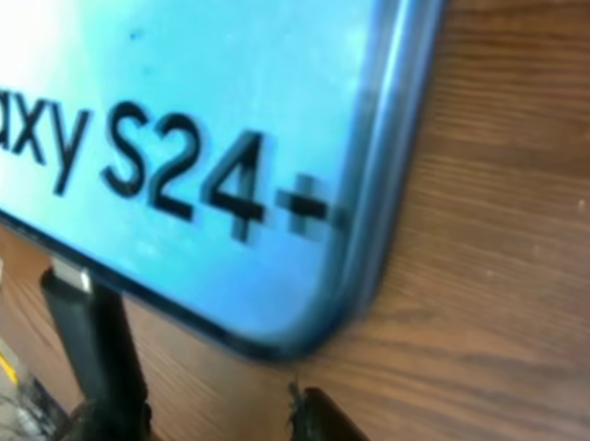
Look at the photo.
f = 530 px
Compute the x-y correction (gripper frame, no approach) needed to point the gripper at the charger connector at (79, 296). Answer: Left: 1.8cm, up: 3.4cm
